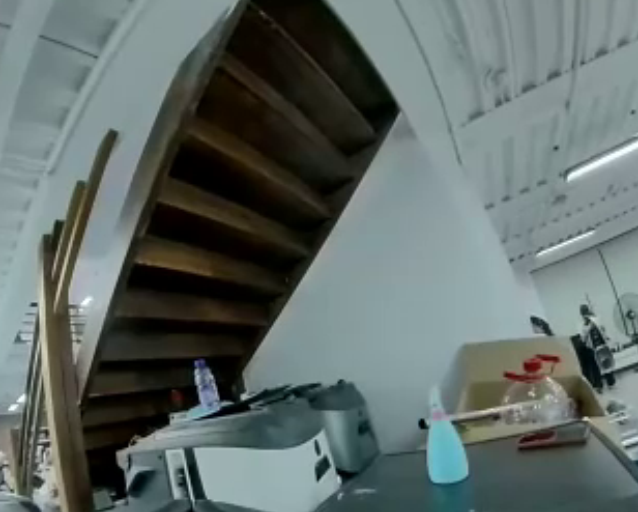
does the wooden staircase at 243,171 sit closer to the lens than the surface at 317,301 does Yes
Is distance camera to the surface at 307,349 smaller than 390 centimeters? Yes
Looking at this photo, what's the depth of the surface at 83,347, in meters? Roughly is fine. I'd say 1.23 meters.
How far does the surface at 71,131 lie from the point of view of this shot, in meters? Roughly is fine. 1.13 meters or so.
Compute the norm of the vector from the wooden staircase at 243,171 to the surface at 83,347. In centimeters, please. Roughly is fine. I'd say 120 centimeters.
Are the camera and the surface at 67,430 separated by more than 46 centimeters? Yes
